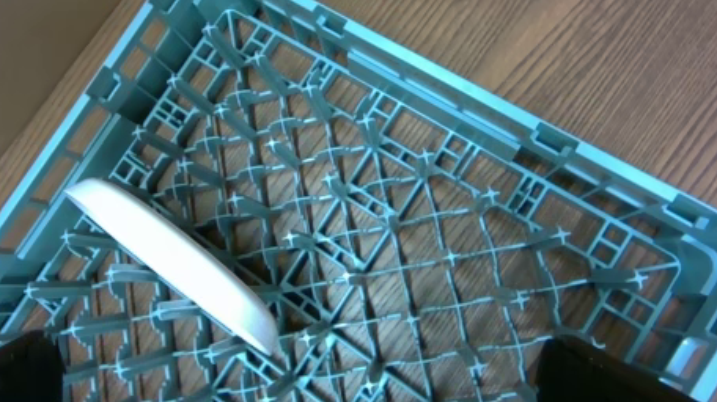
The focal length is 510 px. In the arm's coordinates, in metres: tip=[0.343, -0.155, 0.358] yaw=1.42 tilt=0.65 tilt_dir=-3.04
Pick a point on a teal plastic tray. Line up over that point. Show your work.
Teal plastic tray: at (437, 233)
Where the gripper would land: (378, 295)
Gap right in the picture ≈ 0.053 m
Gap up in the picture ≈ 0.053 m
Picture right, in the arm's axes = (cos(yaw), sin(yaw)) = (cos(1.42), sin(1.42)) = (0.150, 0.989)
Picture up, in the arm's axes = (-sin(yaw), cos(yaw)) = (-0.989, 0.150)
Move = gap right * picture right + gap up * picture up = 0.053 * (0.150, 0.989) + 0.053 * (-0.989, 0.150) = (-0.044, 0.060) m
New position = tip + move = (0.343, -0.155) + (-0.044, 0.060) = (0.299, -0.095) m
Length of the move = sqrt((-0.044)^2 + 0.060^2) = 0.074 m
Lined up before moving (within 0.02 m)? 0.074 >= 0.02, so no
